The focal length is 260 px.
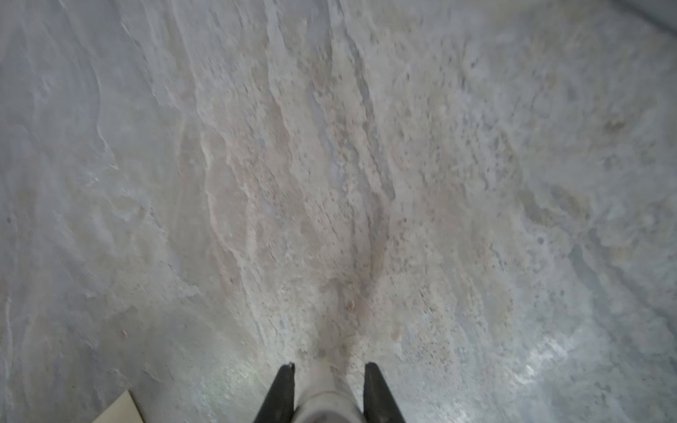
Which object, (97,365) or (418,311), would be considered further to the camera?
(97,365)

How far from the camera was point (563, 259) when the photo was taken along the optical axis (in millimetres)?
123

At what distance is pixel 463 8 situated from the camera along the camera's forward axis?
141 millimetres

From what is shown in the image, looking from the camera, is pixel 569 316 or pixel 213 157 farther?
pixel 213 157

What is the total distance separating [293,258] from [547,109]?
14.8cm

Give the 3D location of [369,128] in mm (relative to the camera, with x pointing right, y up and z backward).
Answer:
(17, 43, -152)

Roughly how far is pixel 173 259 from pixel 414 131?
7.42 inches

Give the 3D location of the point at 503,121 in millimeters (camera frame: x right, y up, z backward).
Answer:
(79, 40, -134)

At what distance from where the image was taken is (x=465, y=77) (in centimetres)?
13.9

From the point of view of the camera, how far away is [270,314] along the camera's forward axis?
0.16 metres

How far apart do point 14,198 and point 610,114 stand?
1.570ft

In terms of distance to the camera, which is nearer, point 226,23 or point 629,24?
point 629,24

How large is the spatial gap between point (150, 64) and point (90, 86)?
0.07 metres

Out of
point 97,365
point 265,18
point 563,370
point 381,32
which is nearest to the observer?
point 563,370

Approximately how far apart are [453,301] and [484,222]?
40mm

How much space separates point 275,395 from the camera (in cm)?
7.0

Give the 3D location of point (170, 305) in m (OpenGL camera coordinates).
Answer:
(-0.131, -0.068, -0.188)

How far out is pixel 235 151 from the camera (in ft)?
0.58

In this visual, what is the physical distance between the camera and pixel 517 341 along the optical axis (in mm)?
126

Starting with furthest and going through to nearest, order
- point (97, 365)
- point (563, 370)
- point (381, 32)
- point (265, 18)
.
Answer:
point (97, 365) → point (265, 18) → point (381, 32) → point (563, 370)

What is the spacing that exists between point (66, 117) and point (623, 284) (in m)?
0.41

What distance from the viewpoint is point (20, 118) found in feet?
0.83

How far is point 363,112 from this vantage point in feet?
0.50
